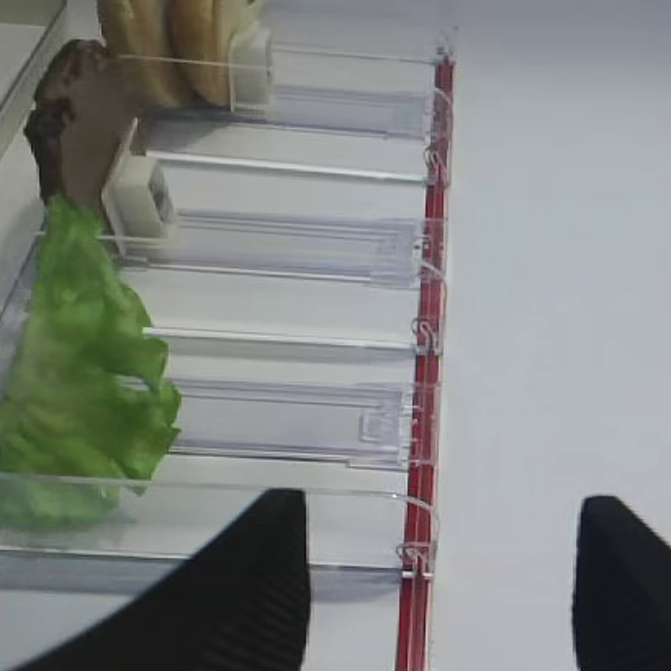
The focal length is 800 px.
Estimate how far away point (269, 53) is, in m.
0.425
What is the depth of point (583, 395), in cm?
35.3
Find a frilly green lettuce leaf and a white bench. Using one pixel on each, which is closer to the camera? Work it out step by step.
Frilly green lettuce leaf: pixel (81, 385), depth ~ 26.6 cm
White bench: pixel (643, 244), depth ~ 41.4 cm
Compare the depths: 26.6 < 41.4
Answer: frilly green lettuce leaf
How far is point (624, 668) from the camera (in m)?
0.096
